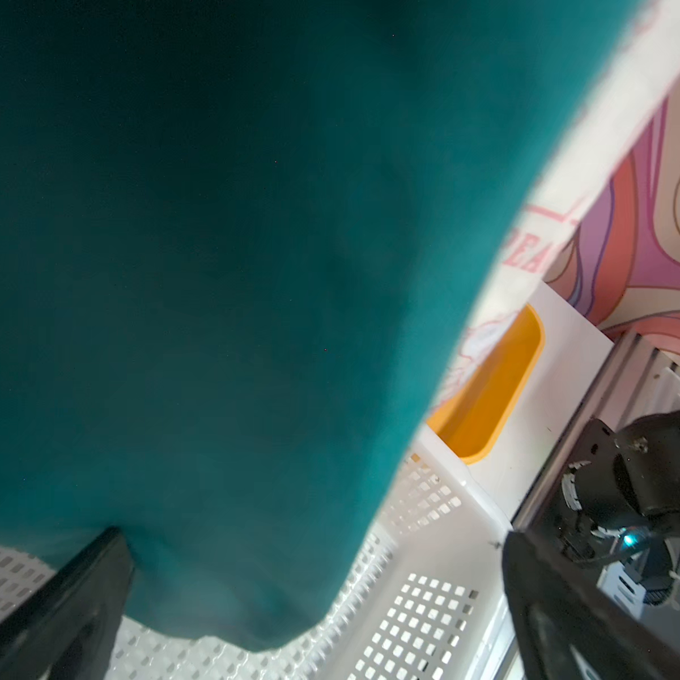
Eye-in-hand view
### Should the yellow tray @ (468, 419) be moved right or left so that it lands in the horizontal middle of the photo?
Left.

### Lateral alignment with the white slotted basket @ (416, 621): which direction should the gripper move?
Right.

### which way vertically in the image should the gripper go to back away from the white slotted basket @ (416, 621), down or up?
Up.

